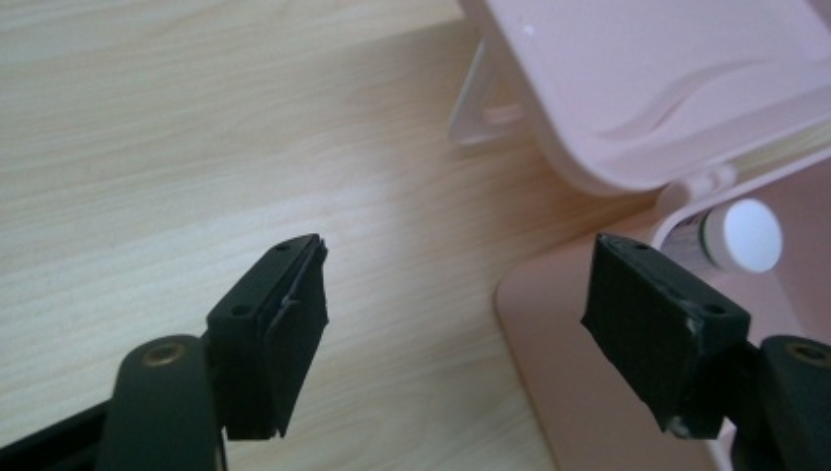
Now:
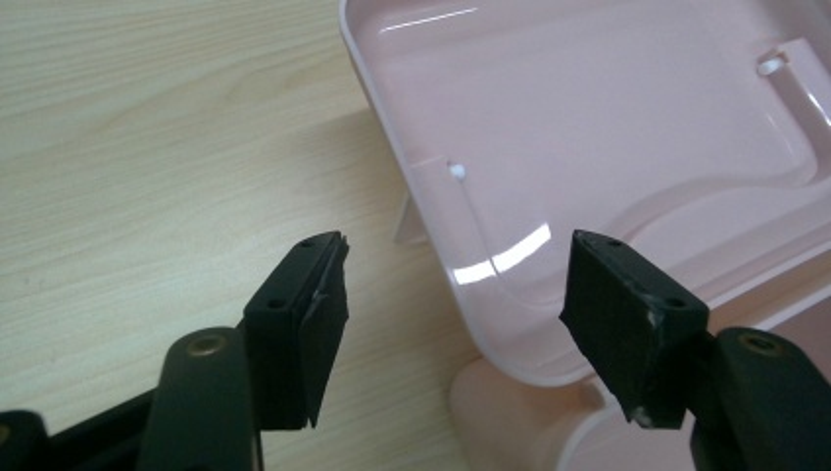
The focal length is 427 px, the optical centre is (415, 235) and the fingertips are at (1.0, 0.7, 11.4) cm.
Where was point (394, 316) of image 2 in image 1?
[441, 222]
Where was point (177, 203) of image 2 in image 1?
[232, 105]
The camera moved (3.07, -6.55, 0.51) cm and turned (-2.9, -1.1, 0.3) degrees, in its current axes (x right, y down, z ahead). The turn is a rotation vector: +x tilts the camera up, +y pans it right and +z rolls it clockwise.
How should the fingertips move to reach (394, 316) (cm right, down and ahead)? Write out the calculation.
Same point in image 1: (441, 222)
Lens distortion: small
With the camera's turn undone = (441, 222) rotated by (2.9, 1.1, -0.3) degrees = (449, 200)
Disparity in y = 200 - 316 = -116 px
Pixels from centre = 200 - 235 = -35 px
Depth = (focal length * move down - pixels from centre * move ahead) / disparity = (427 * (-6.55) - (-35) * 0.51) / (-116) = (-2796.85 - (-17.85)) / (-116) = -2779 / (-116) = 24.0 cm
Right of the camera = (x - centre x) * depth / focal length = (394 - 415) * 24.0 / 427 = -1.2 cm
Down from the camera = (y - centre y) * depth / focal length = (316 - 235) * 24.0 / 427 = 4.6 cm
Offset = (right, down, depth) - fingertips = (-1.2, 4.6, 24.0) - (1.0, 0.7, 11.4) = (-2.2, 3.9, 12.6) cm
Between the fingers? no
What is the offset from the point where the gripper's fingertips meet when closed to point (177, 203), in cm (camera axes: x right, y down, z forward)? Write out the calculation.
Same point in image 1: (232, 105)
Lens distortion: small
With the camera's turn undone = (232, 105) rotated by (2.9, 1.1, -0.3) degrees = (238, 83)
Disparity in y = 83 - 203 = -120 px
Pixels from centre = 83 - 235 = -152 px
Depth = (focal length * move down - pixels from centre * move ahead) / disparity = (427 * (-6.55) - (-152) * 0.51) / (-120) = (-2796.85 - (-77.52)) / (-120) = -2719.33 / (-120) = 22.7 cm
Right of the camera ≈ -12.8 cm
Down from the camera ≈ -1.8 cm
Offset = (right, down, depth) - fingertips = (-12.8, -1.8, 22.7) - (1.0, 0.7, 11.4) = (-13.8, -2.5, 11.3) cm
Between the fingers? no
